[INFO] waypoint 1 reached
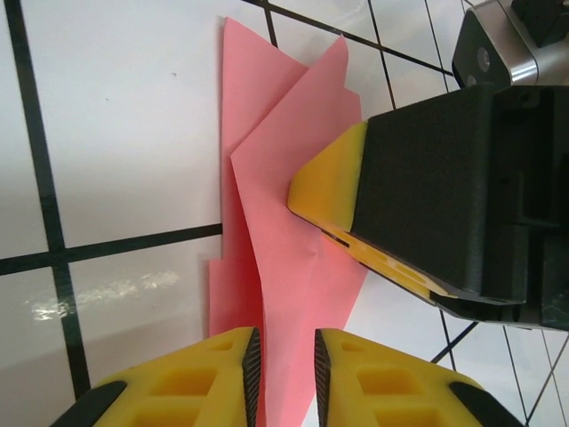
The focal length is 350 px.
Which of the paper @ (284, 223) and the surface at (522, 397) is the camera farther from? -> The surface at (522, 397).
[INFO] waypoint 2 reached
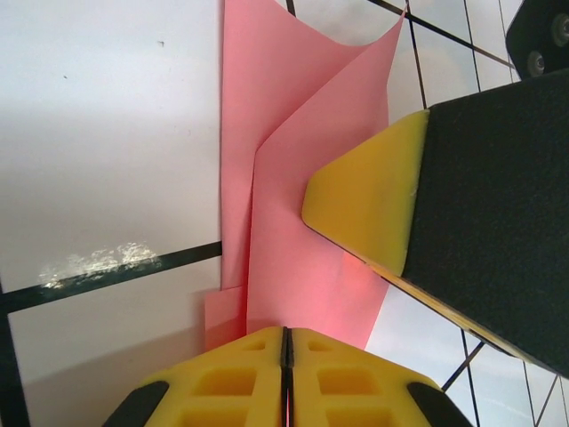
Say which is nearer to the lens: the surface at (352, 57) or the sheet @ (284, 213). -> The sheet @ (284, 213).
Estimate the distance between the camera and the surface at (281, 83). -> Approx. 12.2 cm.
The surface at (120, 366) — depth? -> Approx. 7.9 cm.
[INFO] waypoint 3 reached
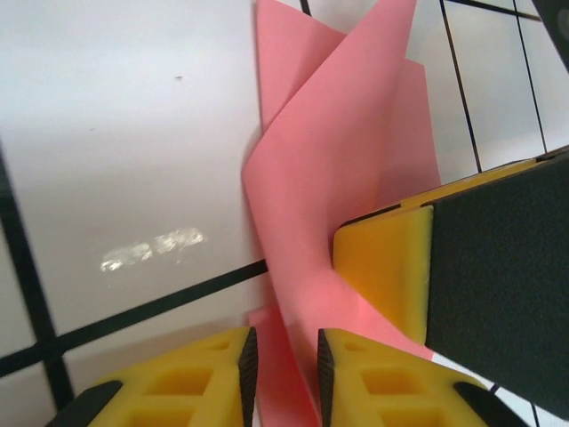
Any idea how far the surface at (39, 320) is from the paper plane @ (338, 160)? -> Approx. 9.8 cm.
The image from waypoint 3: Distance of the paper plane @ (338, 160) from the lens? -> Approx. 12.6 cm.
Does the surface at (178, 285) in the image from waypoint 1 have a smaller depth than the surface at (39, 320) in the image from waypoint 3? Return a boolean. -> False
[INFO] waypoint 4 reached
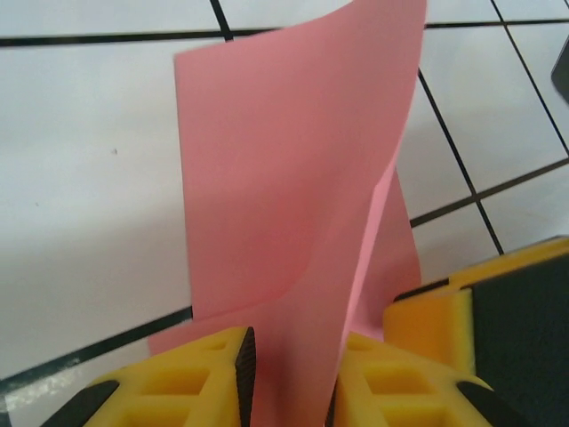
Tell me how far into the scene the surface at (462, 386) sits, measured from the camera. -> Approx. 6.1 cm.
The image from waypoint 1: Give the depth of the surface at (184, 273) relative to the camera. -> Approx. 11.5 cm.
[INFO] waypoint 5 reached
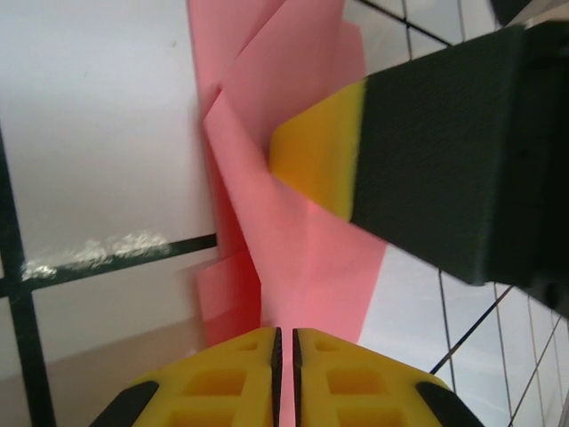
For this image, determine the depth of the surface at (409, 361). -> Approx. 18.0 cm.
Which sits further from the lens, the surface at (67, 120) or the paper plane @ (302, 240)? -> The paper plane @ (302, 240).
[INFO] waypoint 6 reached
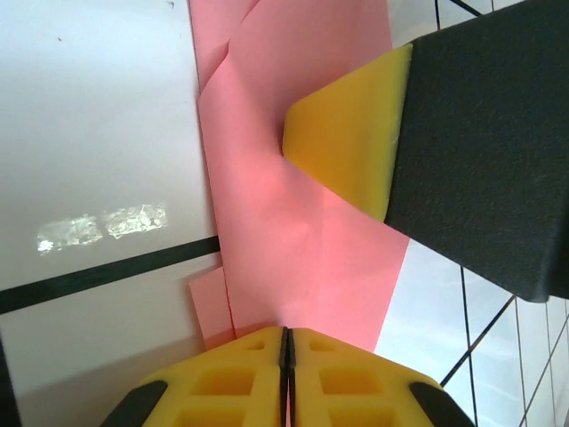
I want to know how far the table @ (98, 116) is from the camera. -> Approx. 7.0 cm.
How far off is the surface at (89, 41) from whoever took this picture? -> Approx. 6.9 cm.
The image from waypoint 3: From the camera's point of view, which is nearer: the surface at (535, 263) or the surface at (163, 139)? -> The surface at (535, 263).
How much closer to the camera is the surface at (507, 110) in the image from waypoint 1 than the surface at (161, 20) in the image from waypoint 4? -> 4.2 cm.
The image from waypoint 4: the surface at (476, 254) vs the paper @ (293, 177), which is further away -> The surface at (476, 254).
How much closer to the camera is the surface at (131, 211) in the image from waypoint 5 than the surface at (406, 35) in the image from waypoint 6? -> 7.0 cm.
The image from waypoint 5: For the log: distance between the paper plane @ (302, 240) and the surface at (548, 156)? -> Approx. 7.9 cm.
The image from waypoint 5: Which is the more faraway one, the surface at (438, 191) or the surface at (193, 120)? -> The surface at (193, 120).
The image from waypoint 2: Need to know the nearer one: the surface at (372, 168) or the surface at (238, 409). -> The surface at (238, 409).
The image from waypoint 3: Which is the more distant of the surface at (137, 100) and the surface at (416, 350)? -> The surface at (416, 350).
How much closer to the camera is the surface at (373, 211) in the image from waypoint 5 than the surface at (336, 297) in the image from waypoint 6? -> 3.3 cm.
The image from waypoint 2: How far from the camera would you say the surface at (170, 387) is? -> Approx. 6.2 cm.
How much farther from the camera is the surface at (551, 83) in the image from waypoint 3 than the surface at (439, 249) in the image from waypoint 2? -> 19.8 cm.
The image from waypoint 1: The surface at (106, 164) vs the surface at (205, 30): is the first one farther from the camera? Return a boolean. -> False
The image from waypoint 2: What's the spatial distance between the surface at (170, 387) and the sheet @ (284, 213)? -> Approx. 6.5 cm.
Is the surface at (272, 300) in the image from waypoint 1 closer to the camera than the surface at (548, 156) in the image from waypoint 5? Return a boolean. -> False
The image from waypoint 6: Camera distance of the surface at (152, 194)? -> Approx. 7.7 cm.
